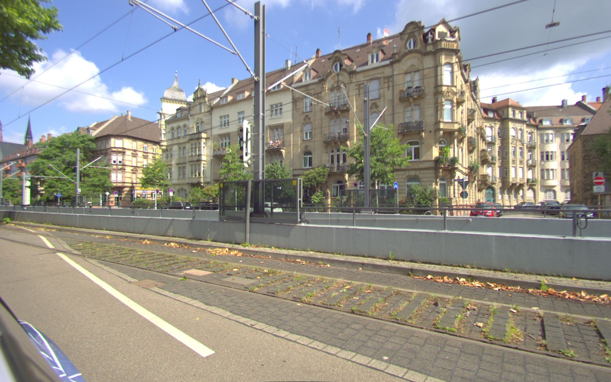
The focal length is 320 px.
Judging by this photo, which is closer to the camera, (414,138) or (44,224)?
(44,224)

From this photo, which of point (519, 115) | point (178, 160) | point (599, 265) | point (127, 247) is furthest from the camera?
point (519, 115)

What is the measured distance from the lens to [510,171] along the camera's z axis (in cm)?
5945

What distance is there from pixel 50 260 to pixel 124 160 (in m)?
71.3

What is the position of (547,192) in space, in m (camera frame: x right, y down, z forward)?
(50.00, 0.57, 64.26)

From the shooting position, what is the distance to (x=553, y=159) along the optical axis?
210 feet

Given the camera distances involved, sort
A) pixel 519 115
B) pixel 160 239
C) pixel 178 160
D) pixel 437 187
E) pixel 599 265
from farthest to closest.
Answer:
pixel 519 115 → pixel 178 160 → pixel 437 187 → pixel 160 239 → pixel 599 265

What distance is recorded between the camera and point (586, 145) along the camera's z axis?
38.5 meters

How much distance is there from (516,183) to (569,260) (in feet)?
217

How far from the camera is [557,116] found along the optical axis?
215 ft

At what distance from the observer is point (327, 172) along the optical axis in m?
37.0

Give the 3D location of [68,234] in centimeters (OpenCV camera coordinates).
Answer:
(-1097, 203, 1502)

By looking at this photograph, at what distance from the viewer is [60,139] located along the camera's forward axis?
6919cm

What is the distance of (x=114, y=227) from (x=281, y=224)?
9217mm

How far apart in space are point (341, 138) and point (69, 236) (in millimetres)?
29235

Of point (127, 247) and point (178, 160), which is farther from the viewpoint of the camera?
point (178, 160)

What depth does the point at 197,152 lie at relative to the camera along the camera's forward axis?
170ft

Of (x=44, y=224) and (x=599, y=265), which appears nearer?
(x=599, y=265)

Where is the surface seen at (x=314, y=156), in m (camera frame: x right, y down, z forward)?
(1.79, -4.08, 39.88)

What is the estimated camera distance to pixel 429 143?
3198 cm

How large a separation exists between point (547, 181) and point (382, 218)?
6670 cm

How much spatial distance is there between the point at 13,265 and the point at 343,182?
125 ft

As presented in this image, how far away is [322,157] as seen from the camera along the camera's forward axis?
1538 inches
